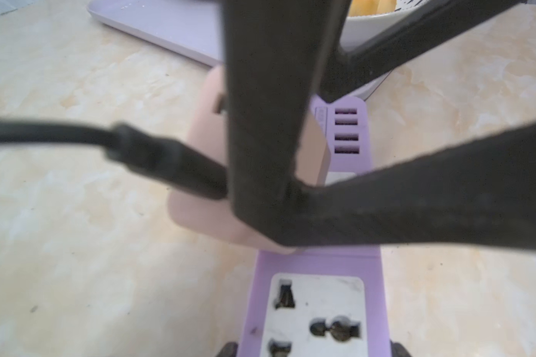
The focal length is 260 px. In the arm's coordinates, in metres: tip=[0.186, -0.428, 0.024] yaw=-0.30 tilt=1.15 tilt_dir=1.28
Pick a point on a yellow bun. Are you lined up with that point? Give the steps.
Yellow bun: at (373, 0)
Spot straight below the gripper: (300, 342)
Gap right in the picture ≈ 0.063 m
Gap up in the picture ≈ 0.239 m
Picture right, in the arm's axes = (cos(yaw), sin(yaw)) = (cos(-0.30), sin(-0.30)) = (0.955, -0.296)
Picture up, in the arm's axes = (-sin(yaw), cos(yaw)) = (0.296, 0.955)
Move = gap right × picture right + gap up × picture up = 0.063 × (0.955, -0.296) + 0.239 × (0.296, 0.955) = (0.131, 0.210) m
Target = tip + move = (0.186, -0.428) + (0.131, 0.210) = (0.317, -0.218) m
Distance to move = √(0.131² + 0.210²) = 0.248 m
Lined up (within 0.02 m)? 0.248 ≥ 0.02, so no
